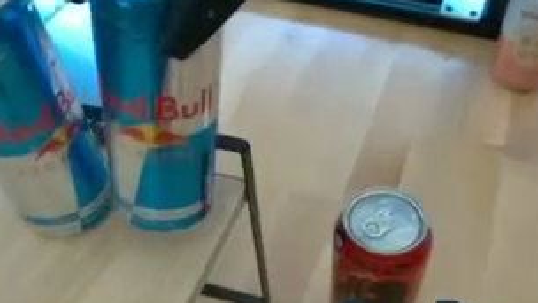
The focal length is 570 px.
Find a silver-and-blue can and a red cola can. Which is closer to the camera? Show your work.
Silver-and-blue can: pixel (158, 91), depth ≈ 23.3 cm
Red cola can: pixel (383, 236), depth ≈ 36.0 cm
Depths: 23.3 < 36.0
Answer: silver-and-blue can
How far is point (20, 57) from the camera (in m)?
0.24
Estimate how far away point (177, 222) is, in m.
0.30
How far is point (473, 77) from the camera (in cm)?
66.4
